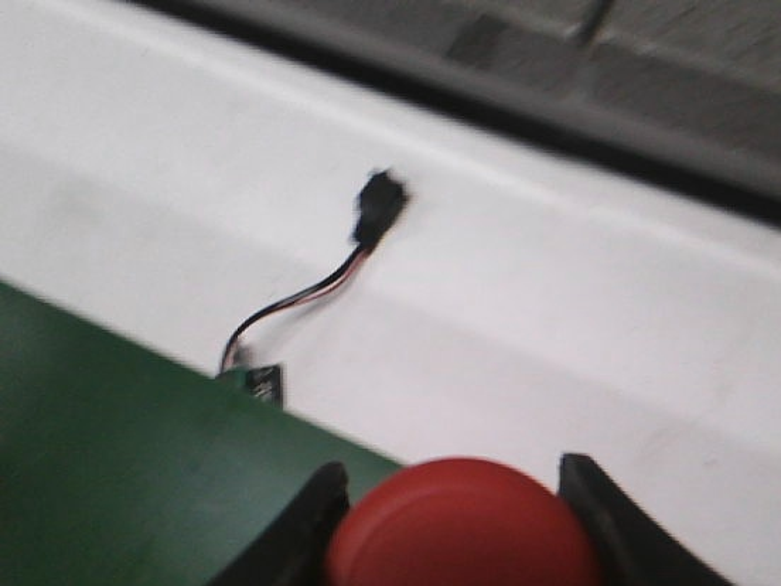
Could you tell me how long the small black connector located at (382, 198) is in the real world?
about 3.7 centimetres
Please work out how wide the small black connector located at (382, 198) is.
about 2.2 centimetres
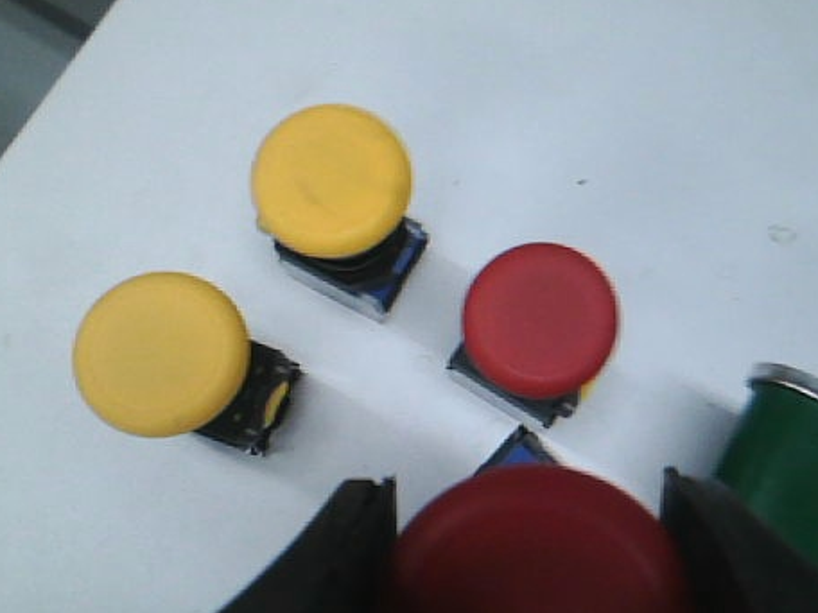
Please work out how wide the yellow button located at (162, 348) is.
about 3.8 centimetres
